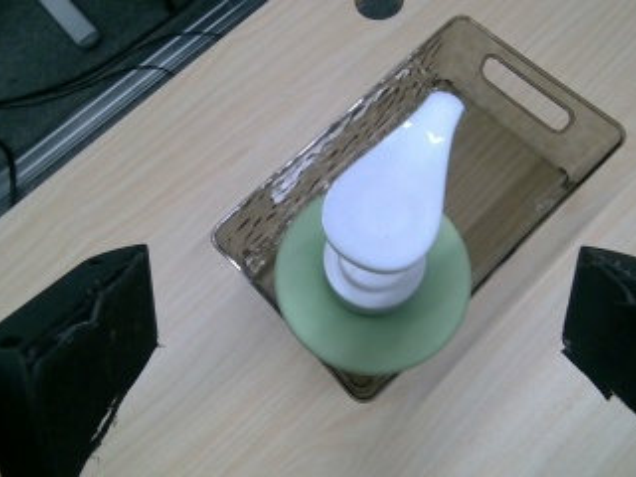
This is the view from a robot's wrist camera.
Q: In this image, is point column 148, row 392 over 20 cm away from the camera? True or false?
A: True.
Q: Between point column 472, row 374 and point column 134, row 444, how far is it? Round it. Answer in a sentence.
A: The real-world distance between point column 134, row 444 and point column 472, row 374 is approximately 27 cm.
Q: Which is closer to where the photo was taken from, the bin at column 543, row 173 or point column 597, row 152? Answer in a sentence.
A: Measured from the camera, the closer of the bin at column 543, row 173 and point column 597, row 152 is point column 597, row 152.
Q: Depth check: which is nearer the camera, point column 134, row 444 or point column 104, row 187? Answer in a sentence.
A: Between point column 134, row 444 and point column 104, row 187, the one closer to the camera is point column 134, row 444.
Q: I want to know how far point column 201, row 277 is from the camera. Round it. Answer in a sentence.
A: From the viewpoint of this photo, point column 201, row 277 is 37 cm away.
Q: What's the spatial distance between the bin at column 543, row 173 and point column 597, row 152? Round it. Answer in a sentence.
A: The distance from the bin at column 543, row 173 to point column 597, row 152 is 5 cm.
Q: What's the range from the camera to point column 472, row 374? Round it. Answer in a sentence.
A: Point column 472, row 374 appears at a camera distance of 33 cm.
